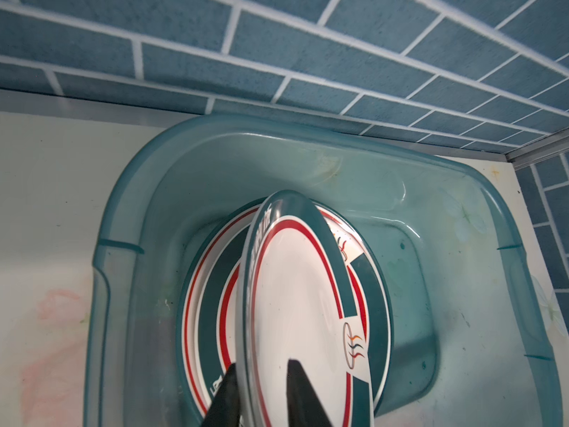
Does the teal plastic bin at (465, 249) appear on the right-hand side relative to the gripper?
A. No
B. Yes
B.
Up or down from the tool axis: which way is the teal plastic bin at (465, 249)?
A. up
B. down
B.
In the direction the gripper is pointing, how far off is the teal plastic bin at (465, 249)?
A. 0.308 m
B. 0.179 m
B.
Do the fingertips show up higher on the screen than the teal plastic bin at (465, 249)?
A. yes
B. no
B.
